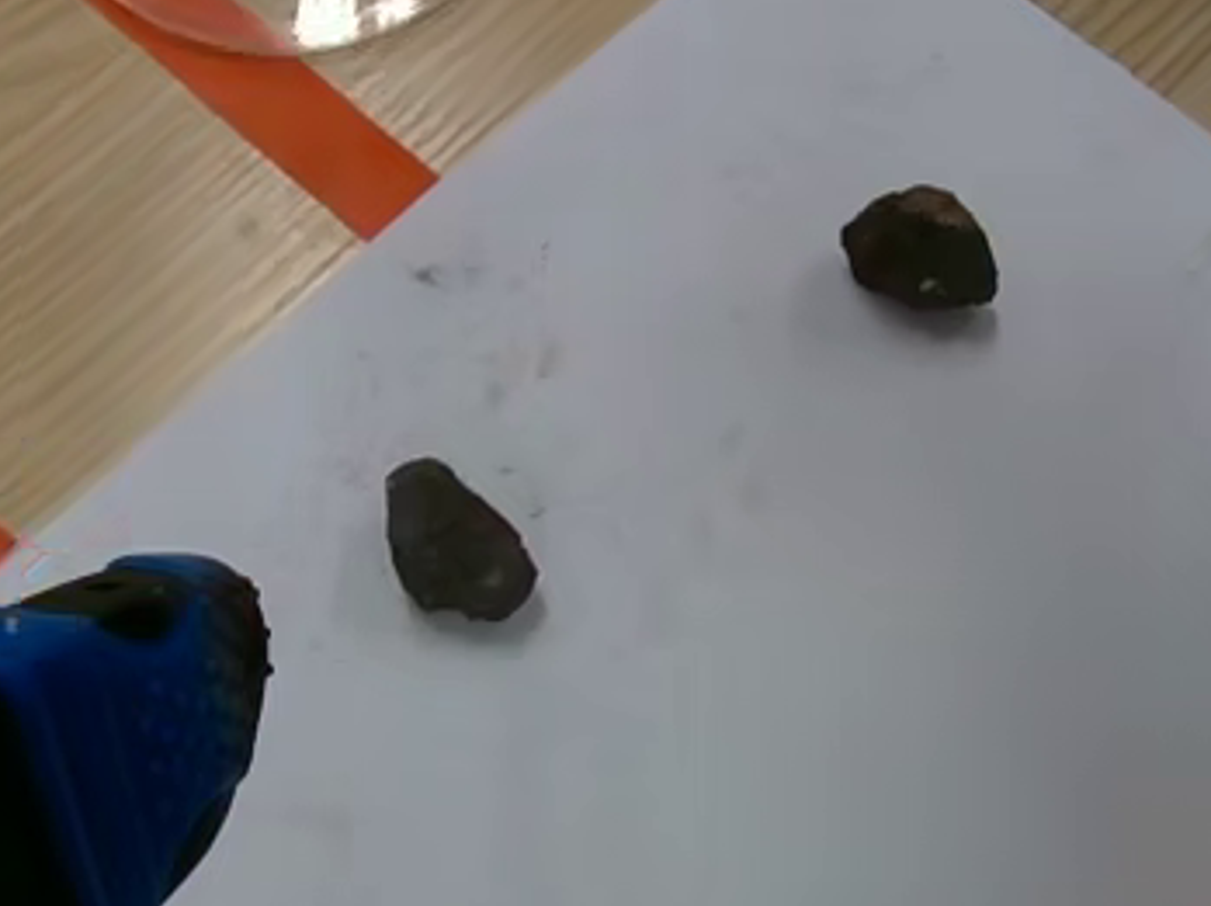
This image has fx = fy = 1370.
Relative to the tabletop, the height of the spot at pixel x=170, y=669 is one hundred twenty-five millimetres.
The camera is two hundred twenty-two millimetres above the tabletop.
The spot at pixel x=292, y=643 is zero millimetres above the tabletop.
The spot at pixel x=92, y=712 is one hundred thirty-two millimetres above the tabletop.
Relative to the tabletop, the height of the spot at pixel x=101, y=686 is one hundred thirty-two millimetres.
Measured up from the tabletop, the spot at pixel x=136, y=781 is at one hundred twenty-five millimetres.
